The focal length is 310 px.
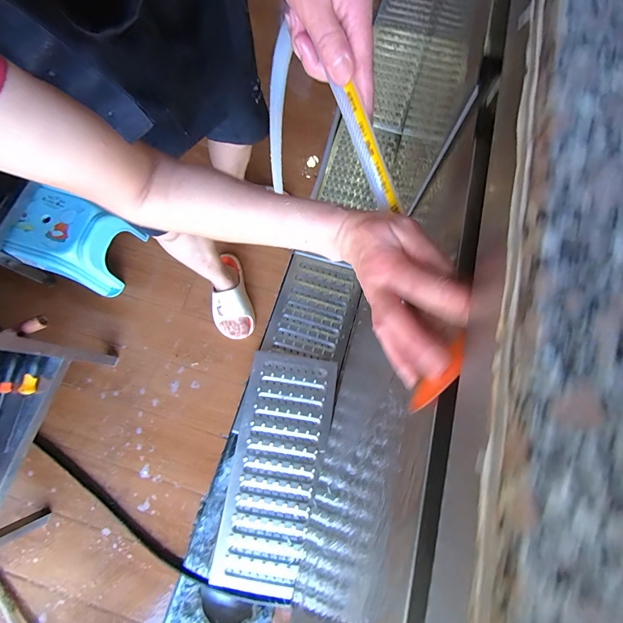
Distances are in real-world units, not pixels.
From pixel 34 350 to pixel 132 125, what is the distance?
2.126ft

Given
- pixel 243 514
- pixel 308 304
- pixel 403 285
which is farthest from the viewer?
pixel 308 304

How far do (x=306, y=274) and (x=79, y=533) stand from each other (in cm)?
92.4

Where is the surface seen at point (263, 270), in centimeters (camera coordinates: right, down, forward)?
(-15.6, -13.3, 99.2)

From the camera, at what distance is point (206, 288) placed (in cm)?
96.9

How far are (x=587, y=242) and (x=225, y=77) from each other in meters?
0.53

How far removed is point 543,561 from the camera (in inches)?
3.70

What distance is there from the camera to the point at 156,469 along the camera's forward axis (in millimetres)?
831

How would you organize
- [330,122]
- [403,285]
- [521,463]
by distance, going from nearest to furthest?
1. [521,463]
2. [403,285]
3. [330,122]

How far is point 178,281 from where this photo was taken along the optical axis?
97.9cm

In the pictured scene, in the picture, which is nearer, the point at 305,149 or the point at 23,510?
the point at 23,510

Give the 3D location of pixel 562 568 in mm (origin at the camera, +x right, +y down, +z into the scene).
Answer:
(77, 79, 94)

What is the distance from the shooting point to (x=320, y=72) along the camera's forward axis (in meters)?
0.26

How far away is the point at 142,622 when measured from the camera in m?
0.72

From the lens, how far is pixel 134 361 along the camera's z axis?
0.92 meters

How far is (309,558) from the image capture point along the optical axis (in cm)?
73.2

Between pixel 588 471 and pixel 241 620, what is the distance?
1.00 m

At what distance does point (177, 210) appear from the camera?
300 millimetres

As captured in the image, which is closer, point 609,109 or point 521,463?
point 521,463

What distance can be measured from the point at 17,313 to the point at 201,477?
2.855 ft

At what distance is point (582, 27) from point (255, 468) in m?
0.91

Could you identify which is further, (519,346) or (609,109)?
(609,109)

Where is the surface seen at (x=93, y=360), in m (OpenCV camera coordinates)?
(-0.569, 0.128, 0.798)
